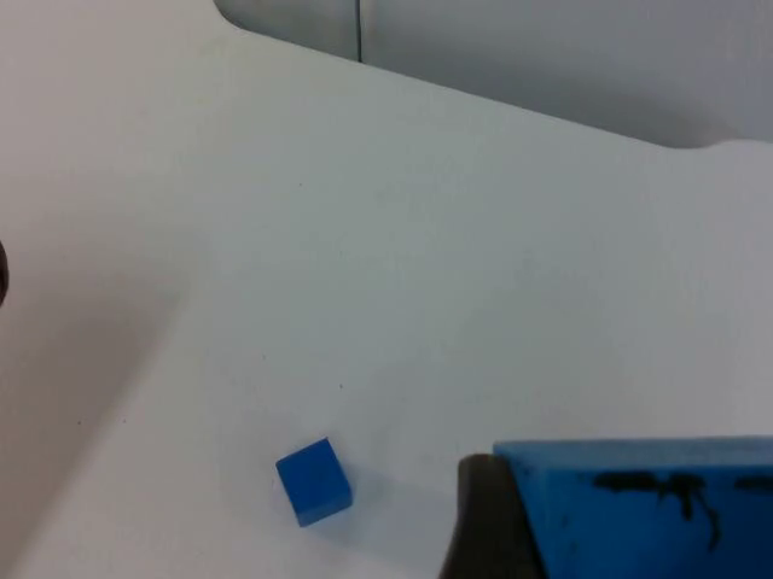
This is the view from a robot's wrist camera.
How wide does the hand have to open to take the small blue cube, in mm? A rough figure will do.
30 millimetres

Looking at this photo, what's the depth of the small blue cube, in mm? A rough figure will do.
362 millimetres

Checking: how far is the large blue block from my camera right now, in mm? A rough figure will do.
83 millimetres

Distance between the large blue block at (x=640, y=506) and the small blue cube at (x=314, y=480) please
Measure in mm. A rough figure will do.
292 millimetres

